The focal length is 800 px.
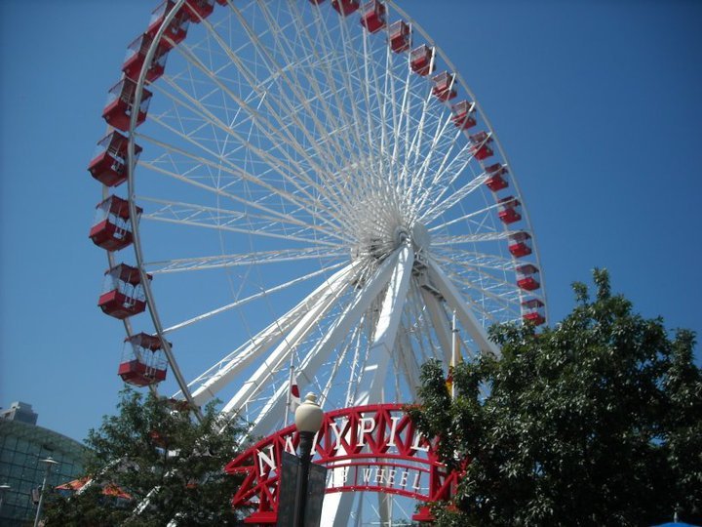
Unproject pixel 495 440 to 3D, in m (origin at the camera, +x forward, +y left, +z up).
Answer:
(14.21, -2.58, -3.16)

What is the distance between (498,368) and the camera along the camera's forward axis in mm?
15953

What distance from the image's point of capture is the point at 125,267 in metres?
24.5

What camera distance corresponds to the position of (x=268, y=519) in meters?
18.4

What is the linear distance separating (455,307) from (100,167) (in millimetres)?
12942

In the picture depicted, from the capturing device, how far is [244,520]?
1920 cm

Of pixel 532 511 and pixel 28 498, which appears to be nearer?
pixel 532 511

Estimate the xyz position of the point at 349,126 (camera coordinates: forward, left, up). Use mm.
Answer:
(26875, 49, 4620)

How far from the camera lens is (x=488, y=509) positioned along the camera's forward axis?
14.3m

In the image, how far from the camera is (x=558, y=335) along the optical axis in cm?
1549

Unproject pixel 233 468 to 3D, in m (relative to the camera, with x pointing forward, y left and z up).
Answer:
(20.86, 3.08, -5.37)

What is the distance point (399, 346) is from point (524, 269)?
31.7ft

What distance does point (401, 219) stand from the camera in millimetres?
29266

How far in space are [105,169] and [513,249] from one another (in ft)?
61.4

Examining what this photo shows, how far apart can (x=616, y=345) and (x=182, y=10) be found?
17.8 metres

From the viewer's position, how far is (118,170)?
25.0 meters

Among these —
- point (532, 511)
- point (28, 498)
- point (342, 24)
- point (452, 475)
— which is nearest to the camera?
point (532, 511)

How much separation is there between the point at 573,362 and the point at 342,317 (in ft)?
37.1

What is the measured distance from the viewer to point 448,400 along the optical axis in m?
15.6

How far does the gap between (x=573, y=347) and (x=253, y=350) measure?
13.5m

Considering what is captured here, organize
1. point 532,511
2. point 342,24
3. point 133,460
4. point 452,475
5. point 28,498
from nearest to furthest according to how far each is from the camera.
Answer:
1. point 532,511
2. point 452,475
3. point 133,460
4. point 342,24
5. point 28,498

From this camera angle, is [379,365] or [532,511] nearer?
[532,511]

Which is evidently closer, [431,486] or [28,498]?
[431,486]
